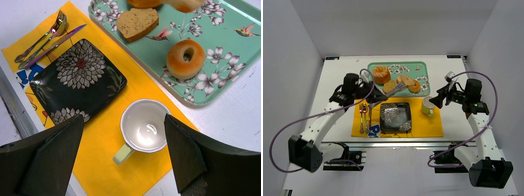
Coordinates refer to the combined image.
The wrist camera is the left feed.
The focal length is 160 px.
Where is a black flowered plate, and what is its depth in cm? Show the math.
Position in the image: (78, 79)
Endpoints: (46, 111), (108, 60)
Size in pixels = sqrt((108 - 46)^2 + (111 - 60)^2) = 80 px
Real size ≈ 19.6 cm
Depth = focal length * real size / size in pixels = 160 * 19.6 / 80 = 39.2 cm
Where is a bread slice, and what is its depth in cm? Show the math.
Position in the image: (136, 22)
Endpoints: (119, 31), (157, 12)
Size in pixels = sqrt((157 - 119)^2 + (31 - 12)^2) = 42 px
Real size ≈ 11.2 cm
Depth = focal length * real size / size in pixels = 160 * 11.2 / 42 = 42.7 cm
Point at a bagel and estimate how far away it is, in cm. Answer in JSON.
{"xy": [185, 58], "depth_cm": 38.6}
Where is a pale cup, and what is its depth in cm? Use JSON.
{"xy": [145, 127], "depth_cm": 34.4}
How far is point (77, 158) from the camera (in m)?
0.352
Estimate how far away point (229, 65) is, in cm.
37.5
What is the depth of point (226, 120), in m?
0.339
